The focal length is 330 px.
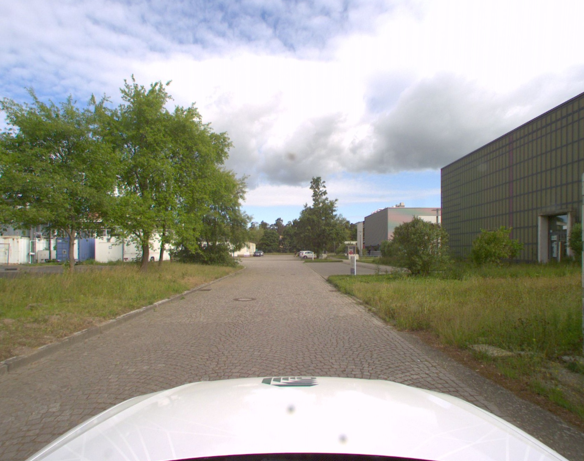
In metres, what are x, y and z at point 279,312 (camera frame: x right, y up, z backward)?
(-0.31, -2.08, -8.42)

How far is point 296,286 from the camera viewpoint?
15.3 m

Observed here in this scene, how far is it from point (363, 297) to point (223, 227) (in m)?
17.1

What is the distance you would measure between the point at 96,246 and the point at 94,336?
33.4m

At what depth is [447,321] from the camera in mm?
5714

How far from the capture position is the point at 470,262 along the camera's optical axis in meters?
18.1

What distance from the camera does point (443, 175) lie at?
37.0m

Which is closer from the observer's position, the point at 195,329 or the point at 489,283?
the point at 195,329

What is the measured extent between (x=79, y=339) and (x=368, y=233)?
223 ft

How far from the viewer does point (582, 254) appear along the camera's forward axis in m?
4.63

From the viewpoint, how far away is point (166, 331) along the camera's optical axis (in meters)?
6.53

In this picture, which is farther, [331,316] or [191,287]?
[191,287]

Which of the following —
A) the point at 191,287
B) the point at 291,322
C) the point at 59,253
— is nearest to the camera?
the point at 291,322

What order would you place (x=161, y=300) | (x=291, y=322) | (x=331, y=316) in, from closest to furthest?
(x=291, y=322), (x=331, y=316), (x=161, y=300)

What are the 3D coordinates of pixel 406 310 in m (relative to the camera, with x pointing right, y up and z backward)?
(2.51, -1.74, -7.32)

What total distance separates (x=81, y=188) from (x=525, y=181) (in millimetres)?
27476

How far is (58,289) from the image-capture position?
8.93 m

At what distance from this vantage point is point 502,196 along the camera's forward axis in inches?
1064

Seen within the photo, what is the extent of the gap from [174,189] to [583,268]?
16798 millimetres

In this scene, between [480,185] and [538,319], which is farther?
[480,185]

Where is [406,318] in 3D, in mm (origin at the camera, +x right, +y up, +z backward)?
(2334, -1797, -6802)

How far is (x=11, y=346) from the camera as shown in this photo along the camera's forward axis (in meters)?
4.77

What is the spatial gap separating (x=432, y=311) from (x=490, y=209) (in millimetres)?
26039
